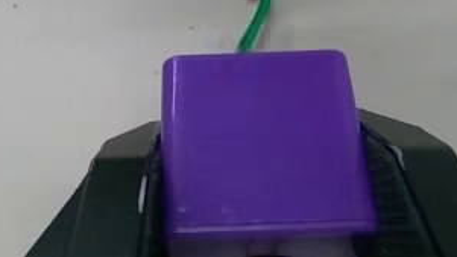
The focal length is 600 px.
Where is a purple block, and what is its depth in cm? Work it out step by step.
Pixel: (266, 177)
Edges: (261, 53), (272, 254)
Size in pixels = sqrt((272 - 261)**2 + (254 - 53)**2) = 201 px
Real size ~ 3.0 cm
Distance from the camera = focal length * real size / size in pixels = 600 * 3.0 / 201 = 9.0 cm
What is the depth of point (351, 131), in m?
0.09
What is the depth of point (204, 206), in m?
0.08
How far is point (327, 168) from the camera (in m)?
0.08
